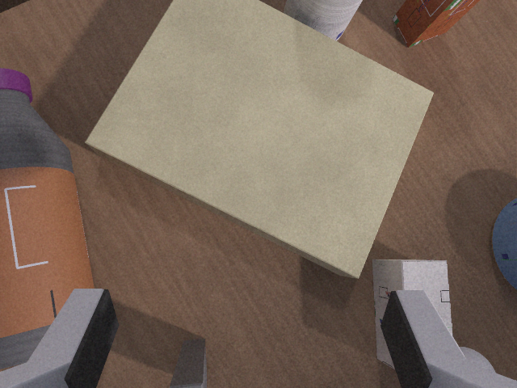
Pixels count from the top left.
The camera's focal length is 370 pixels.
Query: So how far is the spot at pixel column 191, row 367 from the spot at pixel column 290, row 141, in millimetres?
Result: 152
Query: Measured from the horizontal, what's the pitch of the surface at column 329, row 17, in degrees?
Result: 90
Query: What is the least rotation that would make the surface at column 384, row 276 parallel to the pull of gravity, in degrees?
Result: 0
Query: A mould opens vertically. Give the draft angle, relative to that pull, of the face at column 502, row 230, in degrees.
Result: 0
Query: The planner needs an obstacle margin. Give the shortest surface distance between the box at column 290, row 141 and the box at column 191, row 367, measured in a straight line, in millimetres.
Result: 82
